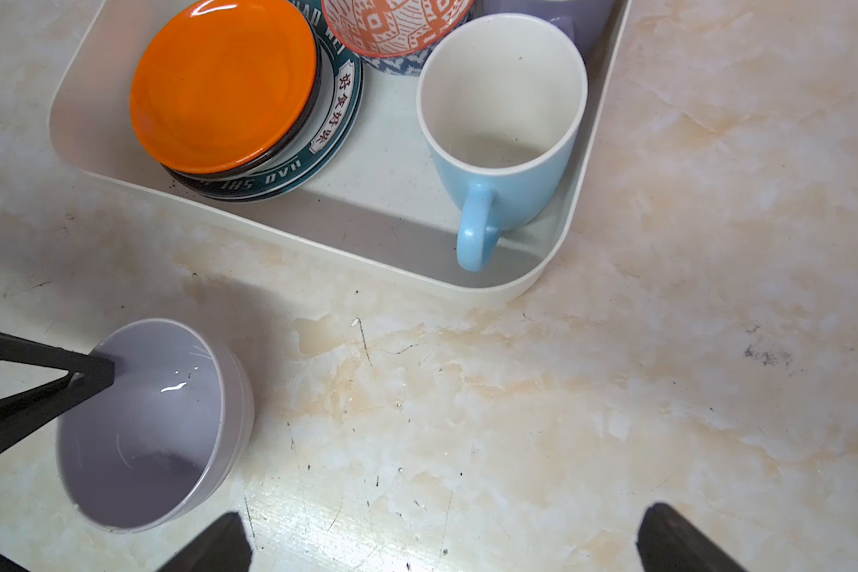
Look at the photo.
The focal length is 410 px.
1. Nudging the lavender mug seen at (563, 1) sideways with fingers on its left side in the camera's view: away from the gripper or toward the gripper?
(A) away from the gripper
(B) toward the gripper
A
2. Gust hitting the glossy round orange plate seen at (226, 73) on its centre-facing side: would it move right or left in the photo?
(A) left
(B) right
A
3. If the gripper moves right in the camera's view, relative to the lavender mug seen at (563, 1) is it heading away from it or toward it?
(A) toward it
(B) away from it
A
